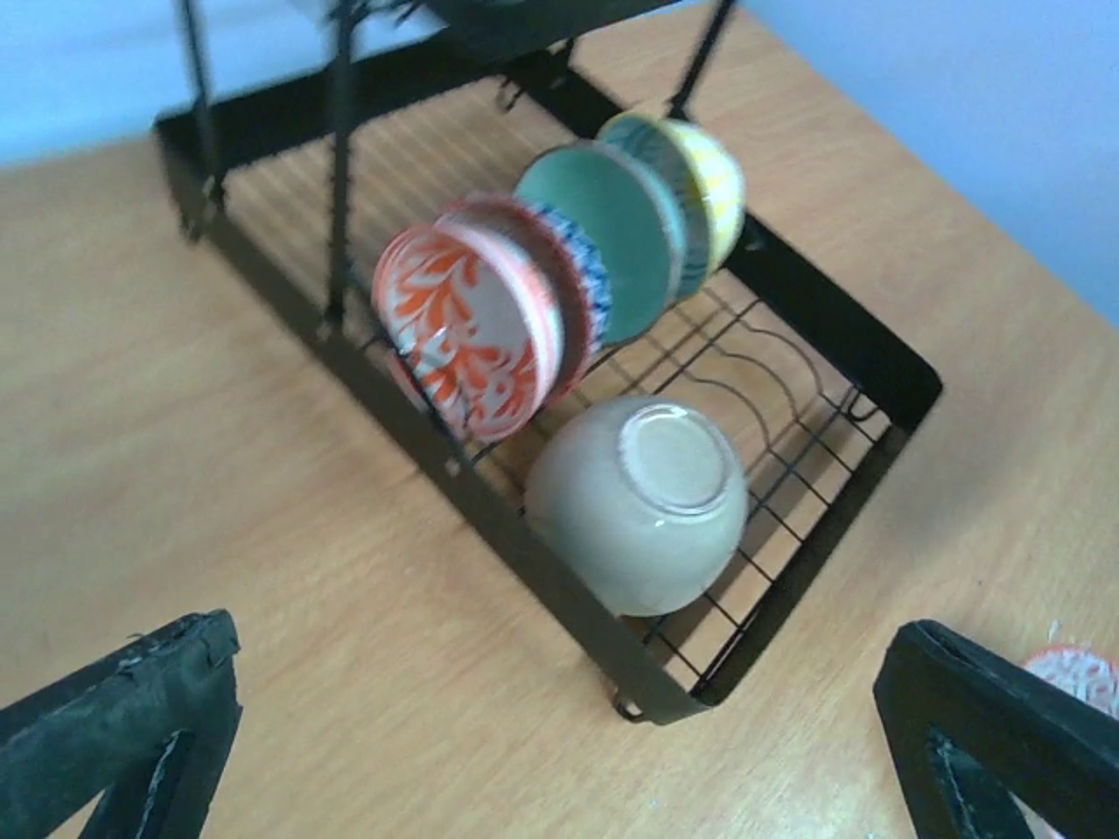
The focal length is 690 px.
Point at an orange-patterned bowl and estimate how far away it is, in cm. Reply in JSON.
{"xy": [460, 296], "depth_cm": 38.4}
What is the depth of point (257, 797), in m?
0.28
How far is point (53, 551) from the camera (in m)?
0.30
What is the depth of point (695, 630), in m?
0.37
